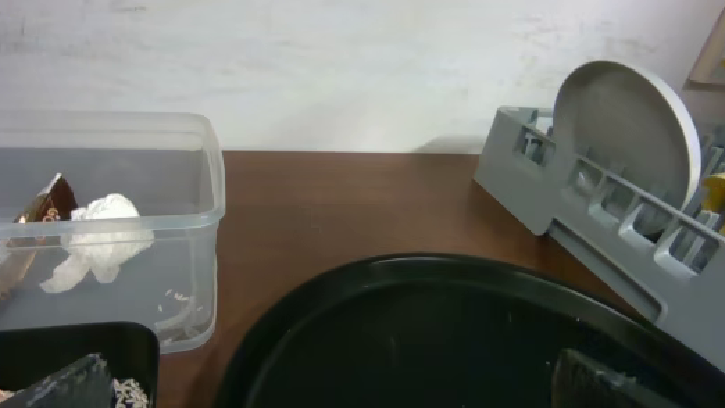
From the spot at (668, 247), how far is the spot at (72, 294)?
Options: 21.2 cm | 67.9 cm | 31.3 cm | 46.1 cm

46.1 cm

From the spot at (574, 371), how far is the spot at (500, 20)?
Options: 110.7 cm | 65.7 cm

65.7 cm

From the spot at (502, 68), how far is the spot at (264, 199)?
Options: 41.8 cm | 8.9 cm | 19.3 cm | 4.1 cm

41.8 cm

Tell me the distance from the camera to the spot at (264, 199).
Options: 28.0 cm | 51.7 cm

51.7 cm

depth from camera for the spot at (500, 20)
Options: 34.9 cm | 65.6 cm

65.6 cm

